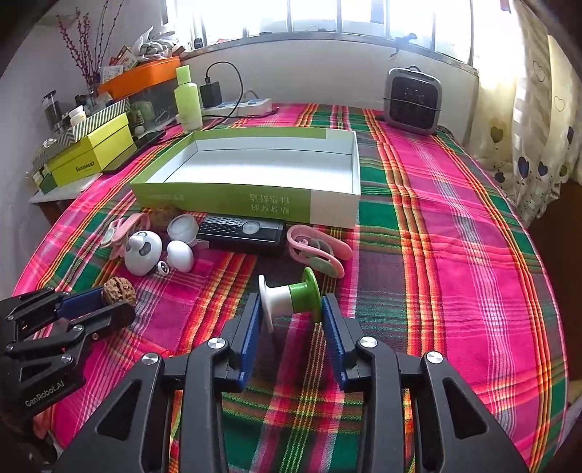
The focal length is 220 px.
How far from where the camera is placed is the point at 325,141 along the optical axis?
0.270 meters

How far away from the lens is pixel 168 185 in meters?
0.190

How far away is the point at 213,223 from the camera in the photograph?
6.48 inches

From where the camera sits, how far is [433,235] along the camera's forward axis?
0.176 metres

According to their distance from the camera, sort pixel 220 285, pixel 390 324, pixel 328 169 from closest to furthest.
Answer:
1. pixel 390 324
2. pixel 220 285
3. pixel 328 169

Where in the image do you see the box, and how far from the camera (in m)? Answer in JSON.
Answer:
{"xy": [255, 202], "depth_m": 0.185}

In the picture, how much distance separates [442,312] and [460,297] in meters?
0.023

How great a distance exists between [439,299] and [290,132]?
0.258 metres

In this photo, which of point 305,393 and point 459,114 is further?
point 459,114

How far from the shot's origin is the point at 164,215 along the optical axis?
0.183 meters

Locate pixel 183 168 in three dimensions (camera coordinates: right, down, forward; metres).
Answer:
(-0.151, -0.108, 0.281)

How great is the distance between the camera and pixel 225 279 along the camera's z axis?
15.9 cm

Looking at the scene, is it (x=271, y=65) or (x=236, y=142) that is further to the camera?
(x=271, y=65)

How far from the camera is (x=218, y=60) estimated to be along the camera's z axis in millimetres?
506

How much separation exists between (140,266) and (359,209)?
7.95 inches

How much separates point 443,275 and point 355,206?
91 millimetres

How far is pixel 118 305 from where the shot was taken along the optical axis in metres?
0.115

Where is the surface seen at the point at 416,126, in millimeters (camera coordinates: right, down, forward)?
(253, -236, 349)
